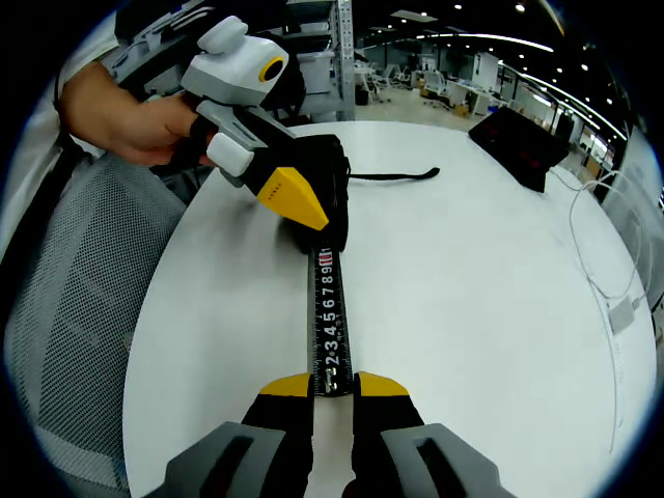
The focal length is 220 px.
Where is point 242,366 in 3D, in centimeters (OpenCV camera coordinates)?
(-6.8, 7.6, 13.8)

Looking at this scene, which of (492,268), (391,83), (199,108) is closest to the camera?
(199,108)

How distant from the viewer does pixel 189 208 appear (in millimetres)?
263

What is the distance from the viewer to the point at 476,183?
0.263 metres

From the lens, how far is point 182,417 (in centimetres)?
10.8

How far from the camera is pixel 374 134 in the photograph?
14.51 inches

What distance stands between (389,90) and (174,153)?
4989 millimetres

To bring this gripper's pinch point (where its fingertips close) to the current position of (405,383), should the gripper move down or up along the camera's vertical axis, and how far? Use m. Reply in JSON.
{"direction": "down", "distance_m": 0.020}

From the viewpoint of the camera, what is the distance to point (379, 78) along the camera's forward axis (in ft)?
11.552

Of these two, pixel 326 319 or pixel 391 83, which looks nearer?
pixel 326 319

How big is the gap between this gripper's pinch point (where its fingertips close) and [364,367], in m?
0.022

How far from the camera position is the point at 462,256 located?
7.33 inches

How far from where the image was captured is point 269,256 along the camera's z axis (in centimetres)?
19.7

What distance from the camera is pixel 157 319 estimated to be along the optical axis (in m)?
0.159

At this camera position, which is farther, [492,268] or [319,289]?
[492,268]

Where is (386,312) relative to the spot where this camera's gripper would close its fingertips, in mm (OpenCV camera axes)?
(35, -24, 34)

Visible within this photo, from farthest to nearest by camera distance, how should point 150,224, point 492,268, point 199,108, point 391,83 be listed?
1. point 391,83
2. point 150,224
3. point 492,268
4. point 199,108

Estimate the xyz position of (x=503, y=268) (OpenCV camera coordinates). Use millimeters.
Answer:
(171, 5, 175)

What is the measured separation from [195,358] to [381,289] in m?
0.163

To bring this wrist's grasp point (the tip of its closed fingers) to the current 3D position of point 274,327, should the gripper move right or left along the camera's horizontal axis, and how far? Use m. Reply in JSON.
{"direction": "left", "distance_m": 0.050}

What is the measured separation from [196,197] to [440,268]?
33.8cm

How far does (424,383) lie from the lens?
12.6 centimetres

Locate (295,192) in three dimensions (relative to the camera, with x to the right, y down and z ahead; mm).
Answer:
(-26, -46, 138)

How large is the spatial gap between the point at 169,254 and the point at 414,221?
0.926 feet

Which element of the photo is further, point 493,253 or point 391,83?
point 391,83

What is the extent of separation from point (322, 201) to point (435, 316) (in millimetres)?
123

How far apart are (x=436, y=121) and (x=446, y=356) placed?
3198 millimetres
